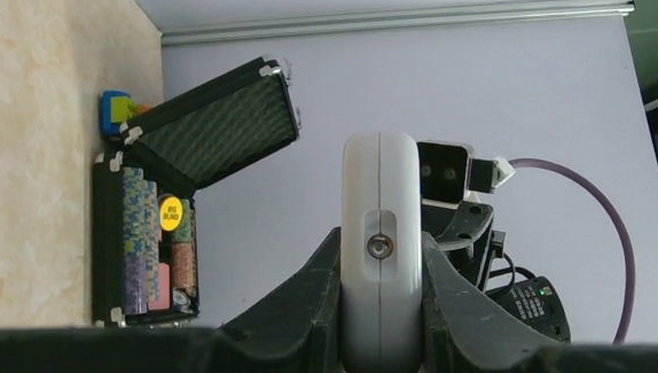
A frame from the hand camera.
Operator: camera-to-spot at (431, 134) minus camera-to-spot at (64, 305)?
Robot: about 411 millimeters
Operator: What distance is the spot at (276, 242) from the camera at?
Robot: about 903 millimeters
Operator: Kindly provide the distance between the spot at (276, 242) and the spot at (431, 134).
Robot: about 352 millimeters
